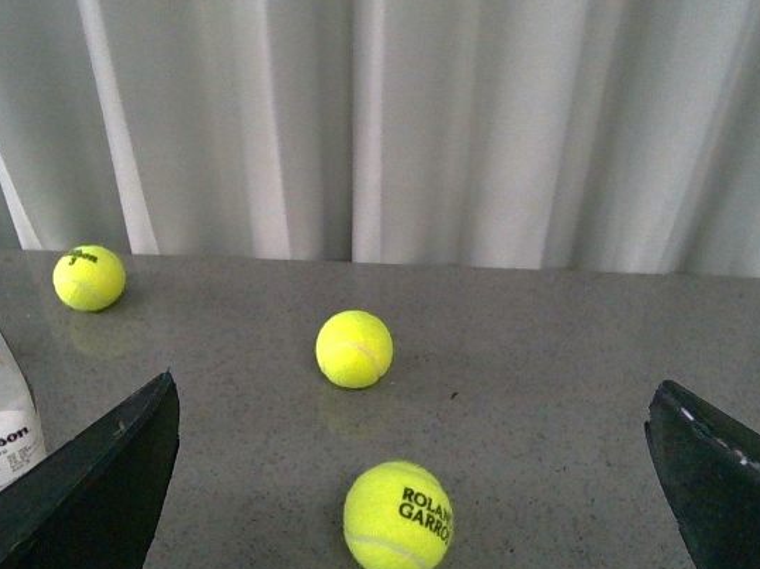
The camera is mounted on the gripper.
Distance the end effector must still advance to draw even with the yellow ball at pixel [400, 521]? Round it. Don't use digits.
Twelve centimetres.
